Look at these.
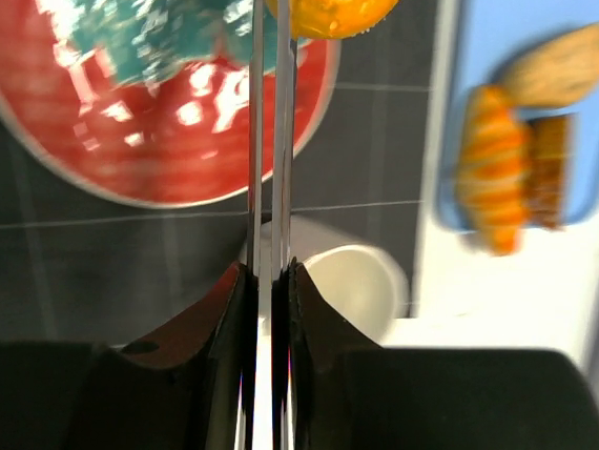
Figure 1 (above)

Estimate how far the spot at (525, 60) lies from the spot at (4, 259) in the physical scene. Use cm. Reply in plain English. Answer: It comes to 42.8 cm.
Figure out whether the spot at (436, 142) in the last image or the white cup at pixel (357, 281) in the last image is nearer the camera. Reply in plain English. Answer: Pretty sure it's the white cup at pixel (357, 281) in the last image.
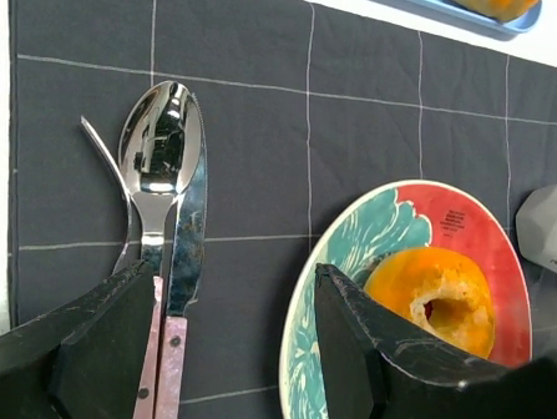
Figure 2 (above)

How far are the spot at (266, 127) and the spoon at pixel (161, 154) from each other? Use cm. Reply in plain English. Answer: My estimate is 7.8 cm.
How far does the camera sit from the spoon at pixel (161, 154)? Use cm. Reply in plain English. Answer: I'd estimate 22.8 cm.
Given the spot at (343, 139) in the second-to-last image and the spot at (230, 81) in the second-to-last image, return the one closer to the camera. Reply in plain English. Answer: It looks like the spot at (230, 81) in the second-to-last image is nearer.
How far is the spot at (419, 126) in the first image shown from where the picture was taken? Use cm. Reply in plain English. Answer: 35.8 cm, roughly.
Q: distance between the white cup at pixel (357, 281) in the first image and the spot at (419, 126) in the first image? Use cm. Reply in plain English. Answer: Around 16.3 cm, point to point.
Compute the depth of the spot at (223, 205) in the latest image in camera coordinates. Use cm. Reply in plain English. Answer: It's about 27.0 cm away.
